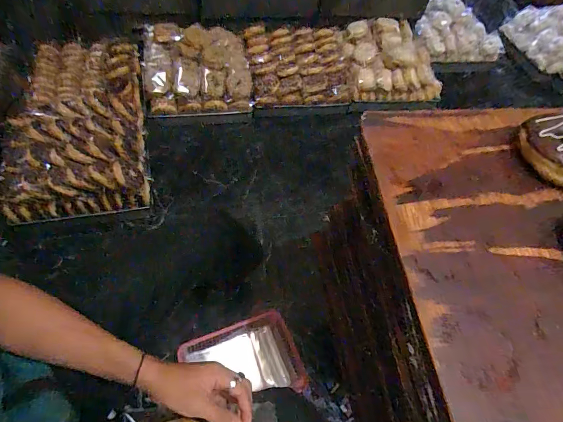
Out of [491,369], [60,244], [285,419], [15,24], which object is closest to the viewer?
[491,369]

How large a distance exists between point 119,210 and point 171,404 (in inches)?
30.54

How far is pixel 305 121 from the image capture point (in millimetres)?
1410

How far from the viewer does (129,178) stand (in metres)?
0.969

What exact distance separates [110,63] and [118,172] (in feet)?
1.855

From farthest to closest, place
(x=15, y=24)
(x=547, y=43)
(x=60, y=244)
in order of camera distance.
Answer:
(x=547, y=43) → (x=15, y=24) → (x=60, y=244)

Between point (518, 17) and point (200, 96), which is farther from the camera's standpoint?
point (518, 17)

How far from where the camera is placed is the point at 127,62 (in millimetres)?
1241

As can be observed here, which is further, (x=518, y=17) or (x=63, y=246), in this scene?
(x=518, y=17)

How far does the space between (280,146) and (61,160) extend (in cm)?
74.4

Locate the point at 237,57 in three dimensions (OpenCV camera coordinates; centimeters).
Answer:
(-17.6, -60.6, 136.2)

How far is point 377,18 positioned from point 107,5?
114.3 cm

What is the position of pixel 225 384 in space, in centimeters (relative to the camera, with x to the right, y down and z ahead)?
(-6.5, 20.0, 39.7)

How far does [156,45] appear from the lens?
1.345 m

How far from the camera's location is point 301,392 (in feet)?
2.903

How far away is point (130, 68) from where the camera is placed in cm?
125.1

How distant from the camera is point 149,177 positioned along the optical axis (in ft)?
3.506

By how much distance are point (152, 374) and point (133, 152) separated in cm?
83.1

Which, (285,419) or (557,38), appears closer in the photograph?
(285,419)

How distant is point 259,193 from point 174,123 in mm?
427

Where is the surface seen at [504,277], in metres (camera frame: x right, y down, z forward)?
(0.226, 0.068, 0.381)

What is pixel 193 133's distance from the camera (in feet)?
4.300

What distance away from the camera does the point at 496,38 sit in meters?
1.733
